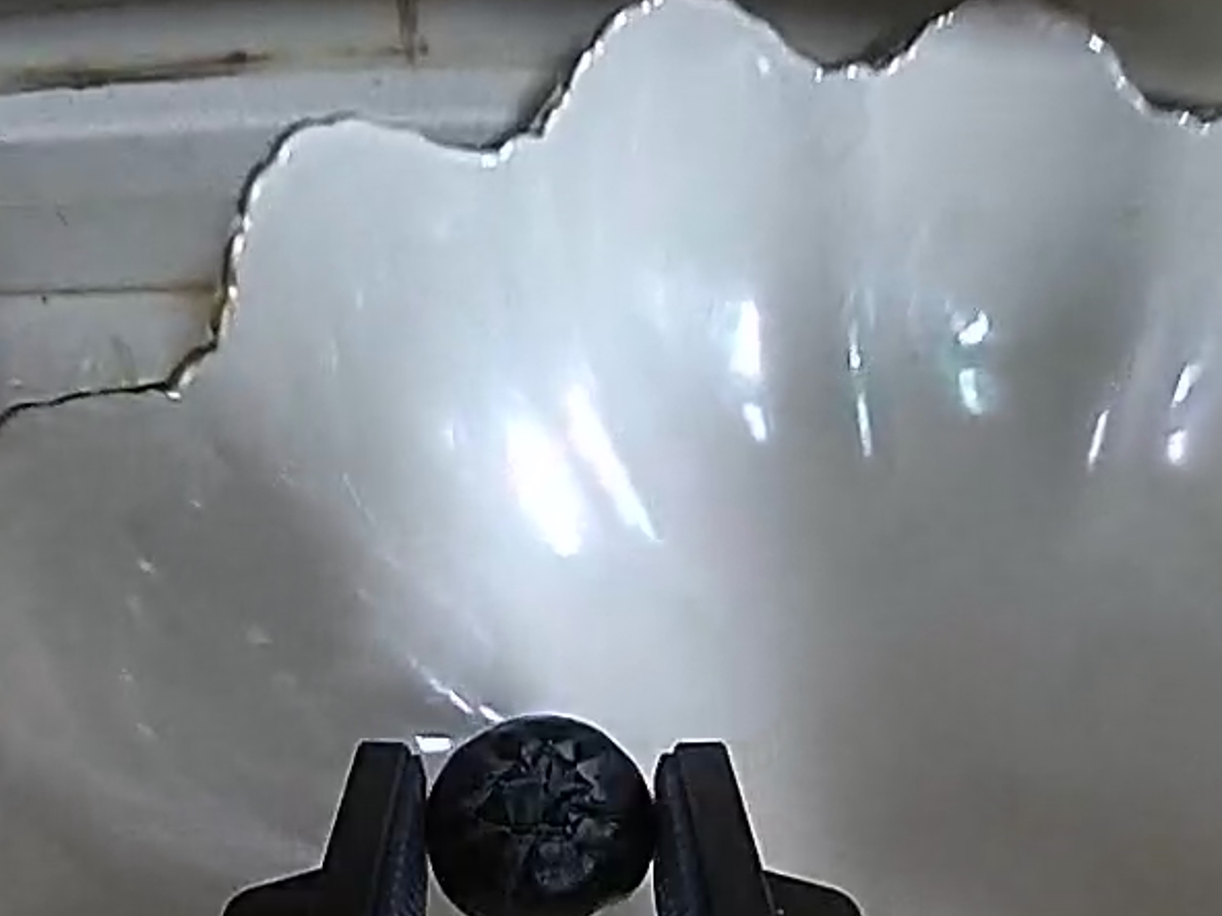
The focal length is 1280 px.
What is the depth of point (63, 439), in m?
0.146
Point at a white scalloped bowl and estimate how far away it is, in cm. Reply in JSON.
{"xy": [948, 426], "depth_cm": 21.0}
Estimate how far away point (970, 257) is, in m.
0.206
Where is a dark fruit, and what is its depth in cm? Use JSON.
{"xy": [534, 809], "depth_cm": 11.7}
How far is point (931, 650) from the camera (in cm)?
19.5
